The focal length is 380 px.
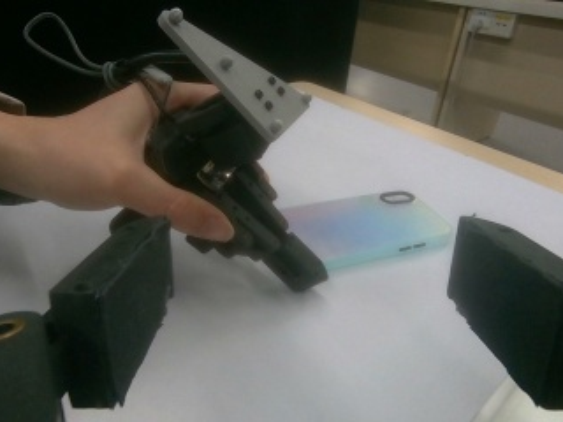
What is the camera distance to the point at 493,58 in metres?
1.496

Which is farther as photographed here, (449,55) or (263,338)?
(449,55)

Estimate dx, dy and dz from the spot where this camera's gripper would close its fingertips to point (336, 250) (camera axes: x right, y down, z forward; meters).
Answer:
(0.034, 0.024, 0.181)

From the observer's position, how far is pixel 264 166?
41.4cm

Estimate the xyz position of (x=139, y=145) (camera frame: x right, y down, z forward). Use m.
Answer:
(-0.076, -0.035, 0.204)

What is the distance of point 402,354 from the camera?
225 millimetres

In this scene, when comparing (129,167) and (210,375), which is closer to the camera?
(129,167)

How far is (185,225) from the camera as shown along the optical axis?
19.6cm

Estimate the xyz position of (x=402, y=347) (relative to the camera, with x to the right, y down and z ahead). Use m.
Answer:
(0.072, 0.082, 0.230)

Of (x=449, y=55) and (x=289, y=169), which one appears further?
(x=449, y=55)

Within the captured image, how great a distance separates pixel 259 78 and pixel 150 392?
174 mm

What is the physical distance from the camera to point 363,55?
1.946m

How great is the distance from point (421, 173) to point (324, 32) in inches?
48.09

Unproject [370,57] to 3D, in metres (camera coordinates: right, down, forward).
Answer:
(0.444, -0.772, 1.916)

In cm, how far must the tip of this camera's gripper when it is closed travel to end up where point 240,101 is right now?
8.7

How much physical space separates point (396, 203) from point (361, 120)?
0.707ft

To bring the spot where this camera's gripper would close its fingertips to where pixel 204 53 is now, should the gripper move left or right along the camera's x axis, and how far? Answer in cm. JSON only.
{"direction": "left", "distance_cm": 4.2}

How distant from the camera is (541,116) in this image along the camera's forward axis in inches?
57.29

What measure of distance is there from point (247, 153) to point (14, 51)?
807 mm

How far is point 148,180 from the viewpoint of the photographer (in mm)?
191

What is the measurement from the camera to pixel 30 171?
19.4 centimetres

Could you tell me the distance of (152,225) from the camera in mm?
87

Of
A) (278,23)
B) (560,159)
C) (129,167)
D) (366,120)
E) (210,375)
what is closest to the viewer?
(129,167)

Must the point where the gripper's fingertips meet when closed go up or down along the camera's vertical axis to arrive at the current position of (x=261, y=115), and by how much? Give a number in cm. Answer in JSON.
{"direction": "up", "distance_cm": 5.2}

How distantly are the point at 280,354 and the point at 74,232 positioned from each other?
20.1cm

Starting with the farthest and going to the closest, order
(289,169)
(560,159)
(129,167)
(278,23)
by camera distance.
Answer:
(560,159) → (278,23) → (289,169) → (129,167)

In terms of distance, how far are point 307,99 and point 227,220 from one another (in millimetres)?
80
